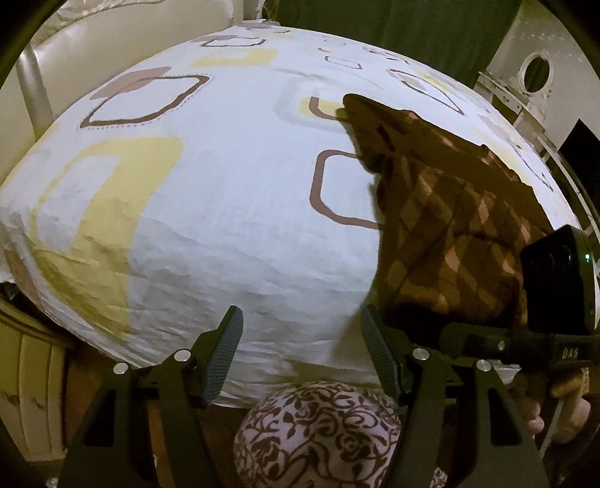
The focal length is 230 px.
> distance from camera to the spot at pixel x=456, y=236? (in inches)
Roughly 6.5 in.
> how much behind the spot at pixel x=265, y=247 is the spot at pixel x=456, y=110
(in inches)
Roughly 11.9 in.
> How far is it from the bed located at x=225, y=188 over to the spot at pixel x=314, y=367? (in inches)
Roughly 6.3 in.
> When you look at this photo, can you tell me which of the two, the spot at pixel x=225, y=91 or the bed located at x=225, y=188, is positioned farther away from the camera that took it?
The spot at pixel x=225, y=91.
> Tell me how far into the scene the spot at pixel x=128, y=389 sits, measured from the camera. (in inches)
Roughly 2.0 in.
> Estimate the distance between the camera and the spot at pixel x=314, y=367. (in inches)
Roughly 6.5 in.
